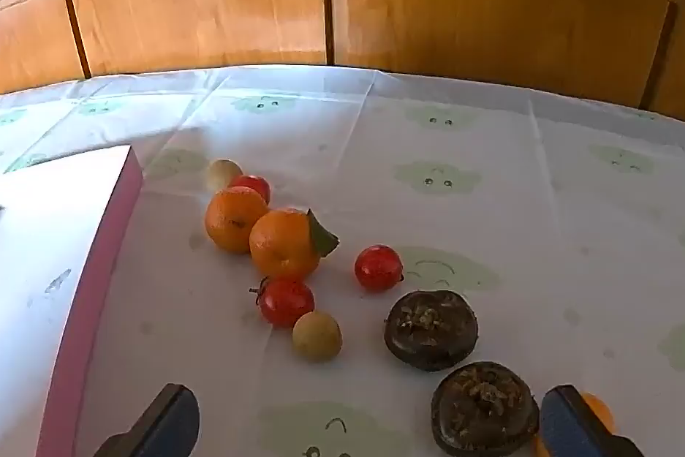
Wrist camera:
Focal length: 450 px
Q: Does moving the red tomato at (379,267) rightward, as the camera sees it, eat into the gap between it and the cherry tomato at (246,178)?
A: No.
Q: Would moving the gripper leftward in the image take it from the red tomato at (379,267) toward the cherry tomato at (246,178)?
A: Yes.
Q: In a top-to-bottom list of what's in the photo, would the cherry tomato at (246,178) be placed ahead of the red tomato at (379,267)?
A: Yes.
